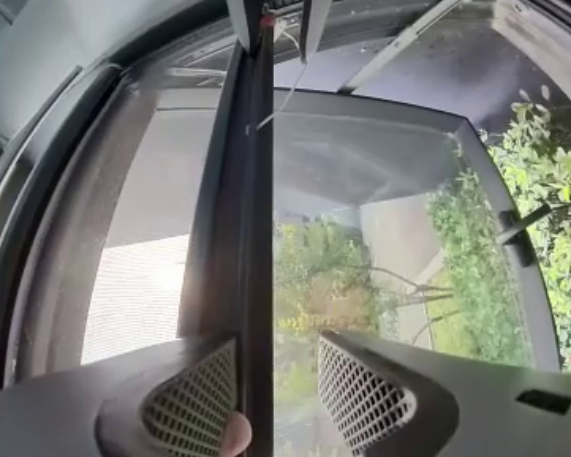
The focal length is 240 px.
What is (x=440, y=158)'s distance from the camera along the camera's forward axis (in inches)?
19.23

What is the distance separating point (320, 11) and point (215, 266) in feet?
0.794

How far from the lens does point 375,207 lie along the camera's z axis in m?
0.408

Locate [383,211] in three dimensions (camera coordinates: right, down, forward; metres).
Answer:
(0.174, -0.030, 0.407)

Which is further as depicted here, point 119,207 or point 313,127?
point 313,127

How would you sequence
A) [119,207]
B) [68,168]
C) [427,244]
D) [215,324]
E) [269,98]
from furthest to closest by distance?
[427,244] → [119,207] → [68,168] → [269,98] → [215,324]

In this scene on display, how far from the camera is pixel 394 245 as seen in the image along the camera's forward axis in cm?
38.0

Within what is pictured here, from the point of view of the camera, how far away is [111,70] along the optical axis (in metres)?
0.359

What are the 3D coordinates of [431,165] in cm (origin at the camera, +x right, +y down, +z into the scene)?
(32.4, -13.8, 47.4)

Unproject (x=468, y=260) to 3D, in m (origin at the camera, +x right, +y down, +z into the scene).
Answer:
(0.338, 0.062, 0.379)

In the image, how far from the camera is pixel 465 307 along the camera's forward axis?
341 millimetres

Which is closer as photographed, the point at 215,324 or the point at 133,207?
the point at 215,324

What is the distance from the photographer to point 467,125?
0.488 m

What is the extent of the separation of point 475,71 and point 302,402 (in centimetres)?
74.9

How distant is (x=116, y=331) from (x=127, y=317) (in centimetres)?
2.4

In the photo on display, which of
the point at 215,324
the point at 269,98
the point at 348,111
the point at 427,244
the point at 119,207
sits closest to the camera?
the point at 215,324

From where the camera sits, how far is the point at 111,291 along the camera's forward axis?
0.283m

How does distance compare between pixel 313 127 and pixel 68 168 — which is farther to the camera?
pixel 313 127

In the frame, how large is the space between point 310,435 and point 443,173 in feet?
1.779

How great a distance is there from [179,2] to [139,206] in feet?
1.274

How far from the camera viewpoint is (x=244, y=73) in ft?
0.573

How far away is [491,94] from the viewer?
18.75 inches

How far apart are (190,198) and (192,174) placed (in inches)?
1.93
